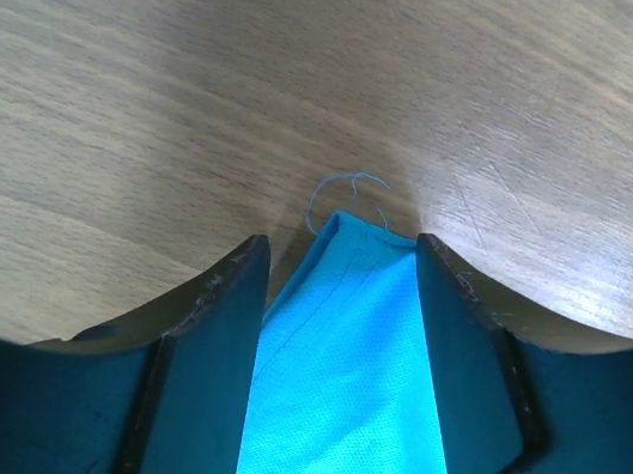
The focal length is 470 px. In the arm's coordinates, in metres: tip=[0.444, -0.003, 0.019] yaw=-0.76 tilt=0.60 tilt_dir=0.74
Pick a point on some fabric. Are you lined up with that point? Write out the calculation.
Fabric: at (340, 396)
Where the gripper would land if lowered vertically: (337, 235)
Gap right in the image ≈ 0.001 m
Gap up in the image ≈ -0.067 m
Image right, in the arm's axes = (cos(yaw), sin(yaw)) = (cos(-0.76), sin(-0.76)) = (0.725, -0.689)
Image up, in the arm's axes = (-sin(yaw), cos(yaw)) = (0.689, 0.725)
Move = gap right × image right + gap up × image up = 0.001 × (0.725, -0.689) + (-0.067) × (0.689, 0.725) = (-0.045, -0.049) m
New position = tip + move = (0.444, -0.003) + (-0.045, -0.049) = (0.399, -0.052) m
Distance to move = √((-0.045)² + (-0.049)²) = 0.067 m
Lined up (within 0.02 m)? 0.067 ≥ 0.02, so no
